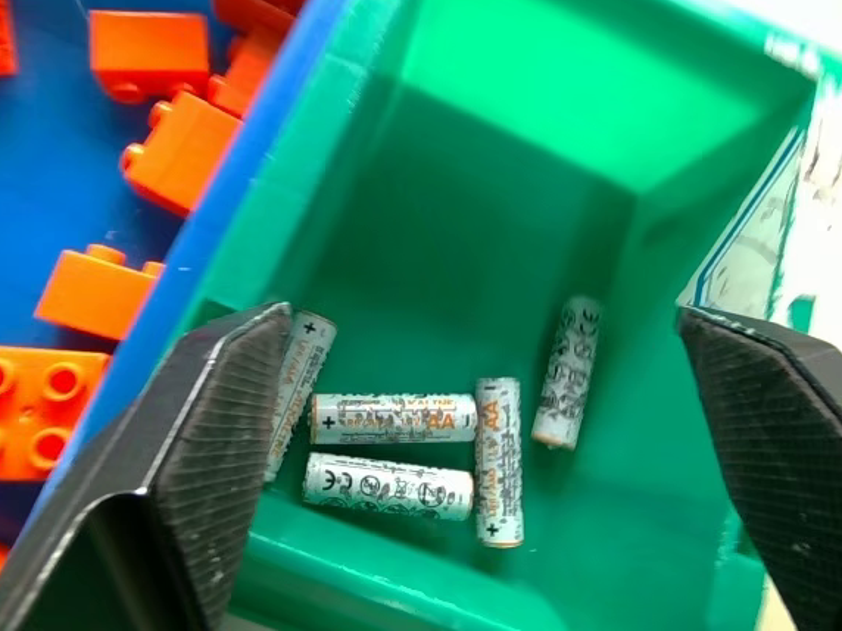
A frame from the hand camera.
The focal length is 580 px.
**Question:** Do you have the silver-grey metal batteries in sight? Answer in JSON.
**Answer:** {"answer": true}

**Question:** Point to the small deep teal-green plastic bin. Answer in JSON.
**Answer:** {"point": [567, 115]}

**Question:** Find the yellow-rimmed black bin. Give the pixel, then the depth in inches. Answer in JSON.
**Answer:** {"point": null, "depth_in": null}

